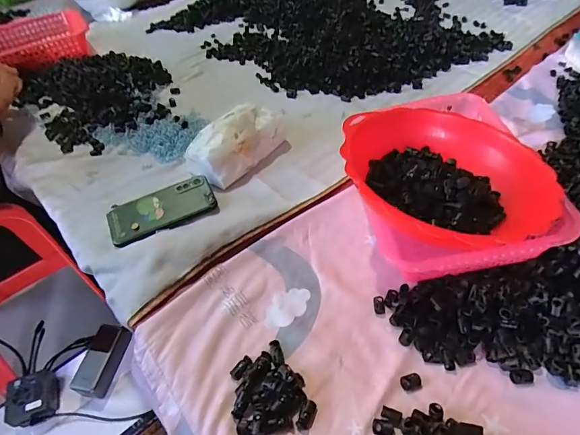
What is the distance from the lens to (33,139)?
2.414 ft

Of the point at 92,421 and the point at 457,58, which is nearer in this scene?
the point at 92,421

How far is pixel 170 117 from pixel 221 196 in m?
0.251

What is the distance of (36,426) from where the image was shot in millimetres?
705

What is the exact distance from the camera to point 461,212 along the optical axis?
0.450m

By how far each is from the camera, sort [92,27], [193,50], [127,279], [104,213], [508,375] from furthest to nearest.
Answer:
[92,27] > [193,50] > [104,213] > [127,279] > [508,375]

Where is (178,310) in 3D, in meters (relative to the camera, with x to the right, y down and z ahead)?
(-0.140, 0.117, 0.479)

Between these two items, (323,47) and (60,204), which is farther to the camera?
(323,47)

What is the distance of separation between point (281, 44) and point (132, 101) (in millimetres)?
383

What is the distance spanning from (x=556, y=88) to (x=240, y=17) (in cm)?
82.6

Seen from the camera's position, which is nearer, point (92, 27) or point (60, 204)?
point (60, 204)

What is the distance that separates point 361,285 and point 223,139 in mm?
315

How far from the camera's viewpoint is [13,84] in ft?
2.468

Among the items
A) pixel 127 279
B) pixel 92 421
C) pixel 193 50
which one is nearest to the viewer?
pixel 127 279

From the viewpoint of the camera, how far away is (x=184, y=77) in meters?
0.883

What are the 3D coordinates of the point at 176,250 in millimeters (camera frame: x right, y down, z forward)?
(-151, 44, 505)

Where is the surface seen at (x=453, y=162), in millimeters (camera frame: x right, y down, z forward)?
(224, -75, 523)

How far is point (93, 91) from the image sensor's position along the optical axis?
79.5 cm

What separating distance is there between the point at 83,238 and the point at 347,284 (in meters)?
0.388

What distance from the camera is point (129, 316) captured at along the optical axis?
483mm

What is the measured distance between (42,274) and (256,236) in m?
0.540

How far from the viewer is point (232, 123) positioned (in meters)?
0.618

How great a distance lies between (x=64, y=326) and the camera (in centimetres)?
107.1
